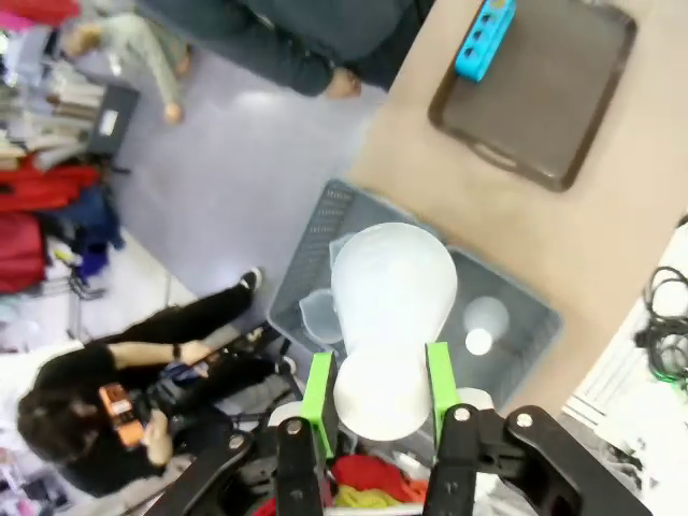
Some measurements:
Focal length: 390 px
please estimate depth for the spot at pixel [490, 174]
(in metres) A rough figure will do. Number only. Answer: 0.65
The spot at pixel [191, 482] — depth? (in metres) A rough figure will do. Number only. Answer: 0.08
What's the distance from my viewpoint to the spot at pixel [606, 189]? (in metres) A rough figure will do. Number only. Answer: 0.57
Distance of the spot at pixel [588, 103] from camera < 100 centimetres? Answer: Yes
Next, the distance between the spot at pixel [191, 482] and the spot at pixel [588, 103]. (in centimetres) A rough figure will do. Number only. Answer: 74
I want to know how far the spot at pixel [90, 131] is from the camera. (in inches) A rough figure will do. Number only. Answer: 85
